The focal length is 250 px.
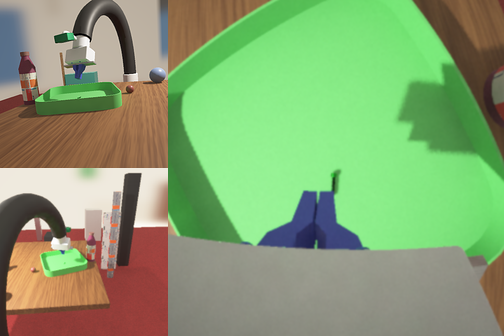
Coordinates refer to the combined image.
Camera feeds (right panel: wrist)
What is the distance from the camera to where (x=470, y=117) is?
16.4 cm

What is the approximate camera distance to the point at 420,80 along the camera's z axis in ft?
0.599

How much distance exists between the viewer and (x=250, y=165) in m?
0.195

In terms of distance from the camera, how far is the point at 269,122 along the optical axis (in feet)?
0.629

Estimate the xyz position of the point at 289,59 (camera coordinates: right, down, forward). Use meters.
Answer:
(-0.038, -0.087, 0.187)

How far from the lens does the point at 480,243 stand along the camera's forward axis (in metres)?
0.184

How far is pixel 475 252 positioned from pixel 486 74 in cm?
15.3

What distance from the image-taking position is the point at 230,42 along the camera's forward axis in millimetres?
171

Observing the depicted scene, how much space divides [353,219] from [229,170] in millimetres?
109

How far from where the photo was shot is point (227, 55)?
7.27 inches

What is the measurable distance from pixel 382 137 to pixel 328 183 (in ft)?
0.178

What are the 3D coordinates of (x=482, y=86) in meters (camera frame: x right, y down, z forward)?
(0.126, -0.070, 0.182)

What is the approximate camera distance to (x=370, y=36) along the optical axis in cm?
18.2

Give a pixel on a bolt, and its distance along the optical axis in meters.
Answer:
[333, 181], 0.189 meters

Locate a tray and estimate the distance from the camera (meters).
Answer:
(324,116), 0.189 meters
